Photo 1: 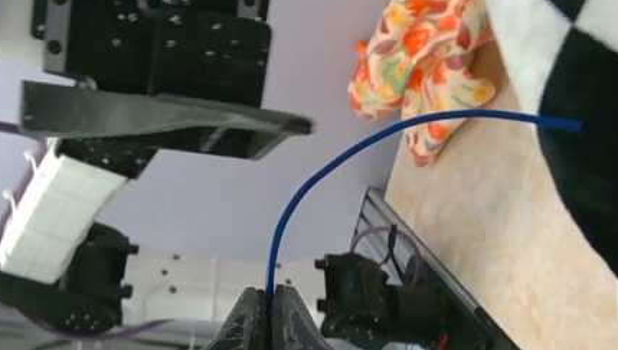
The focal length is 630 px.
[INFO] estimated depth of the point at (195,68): 27.0 cm
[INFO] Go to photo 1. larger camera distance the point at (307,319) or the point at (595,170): the point at (595,170)
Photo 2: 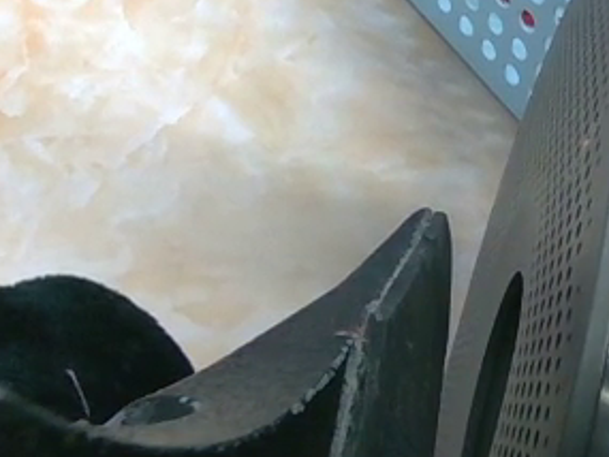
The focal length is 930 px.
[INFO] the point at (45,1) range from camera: 39.4 cm
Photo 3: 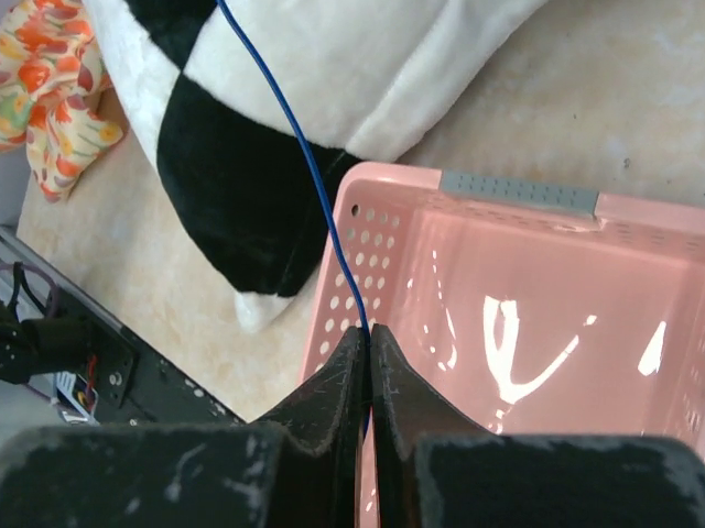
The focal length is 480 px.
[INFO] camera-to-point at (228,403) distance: 45.2 cm
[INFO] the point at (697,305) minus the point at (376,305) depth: -9.0 cm
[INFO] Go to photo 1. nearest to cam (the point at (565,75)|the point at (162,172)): the point at (565,75)
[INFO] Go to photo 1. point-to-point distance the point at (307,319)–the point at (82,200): 36.8 cm
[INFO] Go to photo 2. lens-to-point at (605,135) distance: 12.9 cm
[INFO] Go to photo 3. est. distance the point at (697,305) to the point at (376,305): 19.4 cm
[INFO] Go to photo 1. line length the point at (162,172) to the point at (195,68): 62.8 cm
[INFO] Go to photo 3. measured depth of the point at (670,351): 25.4 cm
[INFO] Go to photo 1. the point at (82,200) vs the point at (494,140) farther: the point at (494,140)
